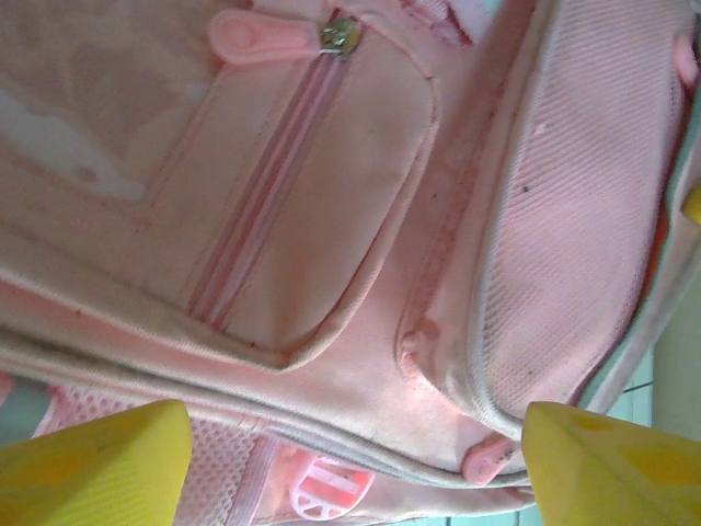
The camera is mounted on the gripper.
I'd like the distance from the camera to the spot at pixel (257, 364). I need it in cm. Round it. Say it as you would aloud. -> twelve centimetres
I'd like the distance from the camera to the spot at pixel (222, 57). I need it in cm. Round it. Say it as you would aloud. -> twelve centimetres
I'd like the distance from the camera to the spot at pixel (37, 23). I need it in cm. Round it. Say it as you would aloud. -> ten centimetres
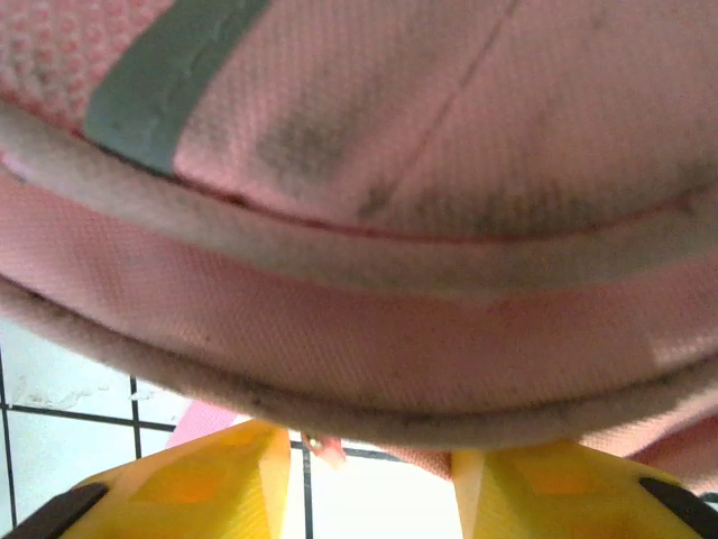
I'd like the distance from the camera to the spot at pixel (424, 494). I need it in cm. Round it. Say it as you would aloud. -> nineteen centimetres
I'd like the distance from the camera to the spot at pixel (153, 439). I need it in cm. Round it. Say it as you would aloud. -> twenty-three centimetres
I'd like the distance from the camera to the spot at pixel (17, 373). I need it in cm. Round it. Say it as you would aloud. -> twenty-six centimetres
